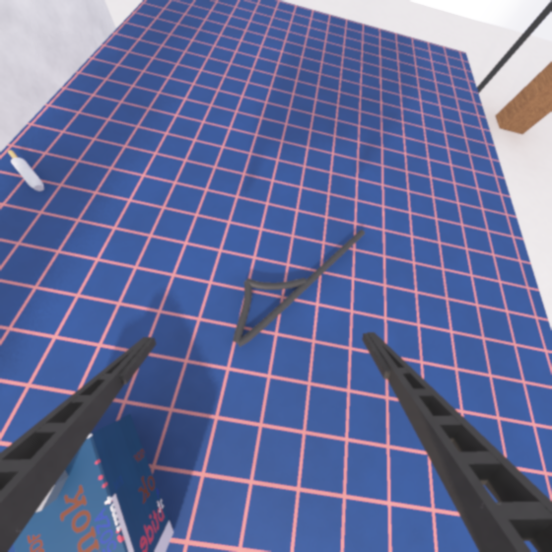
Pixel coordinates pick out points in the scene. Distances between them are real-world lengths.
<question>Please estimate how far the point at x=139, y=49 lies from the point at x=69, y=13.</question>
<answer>Approximately 281 mm.</answer>
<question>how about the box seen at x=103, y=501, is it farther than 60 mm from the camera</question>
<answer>yes</answer>
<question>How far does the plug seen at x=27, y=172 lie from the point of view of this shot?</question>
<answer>About 200 mm.</answer>
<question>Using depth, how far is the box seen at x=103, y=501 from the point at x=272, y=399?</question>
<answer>About 106 mm.</answer>
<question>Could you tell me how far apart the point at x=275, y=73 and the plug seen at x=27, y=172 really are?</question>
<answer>Estimated: 343 mm.</answer>
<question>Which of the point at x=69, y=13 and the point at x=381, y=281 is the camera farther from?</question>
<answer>I think the point at x=69, y=13.</answer>
